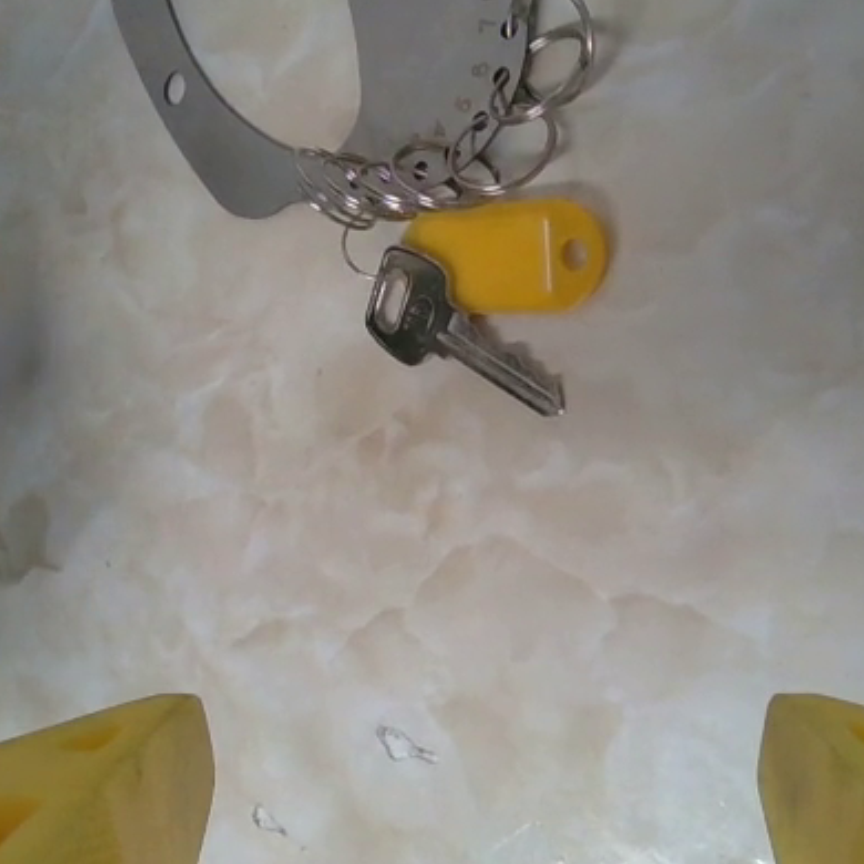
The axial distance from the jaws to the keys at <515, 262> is 99 millimeters.
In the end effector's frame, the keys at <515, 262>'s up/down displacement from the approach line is 23 millimeters up.
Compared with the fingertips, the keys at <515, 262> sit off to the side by 6 millimeters right.
